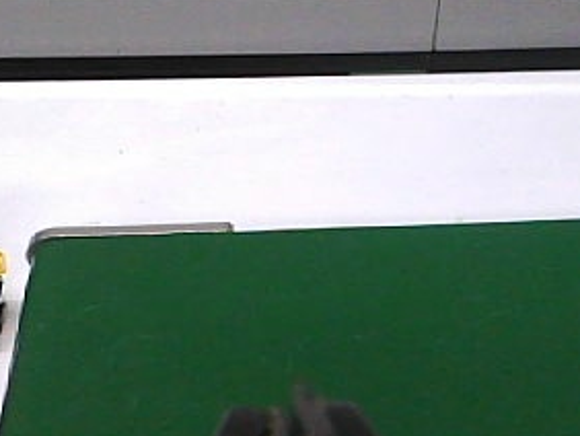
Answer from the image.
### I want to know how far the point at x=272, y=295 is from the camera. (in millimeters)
Maybe 368 millimeters.

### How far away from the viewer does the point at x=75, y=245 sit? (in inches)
The camera is 15.2 inches from the point at x=75, y=245.

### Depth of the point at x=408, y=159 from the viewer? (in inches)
Its depth is about 20.5 inches.

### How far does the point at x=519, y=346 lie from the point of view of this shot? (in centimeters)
It's roughly 34.9 centimeters from the lens.

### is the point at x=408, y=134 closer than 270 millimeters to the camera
Nope.

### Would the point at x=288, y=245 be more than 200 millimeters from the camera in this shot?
Yep.

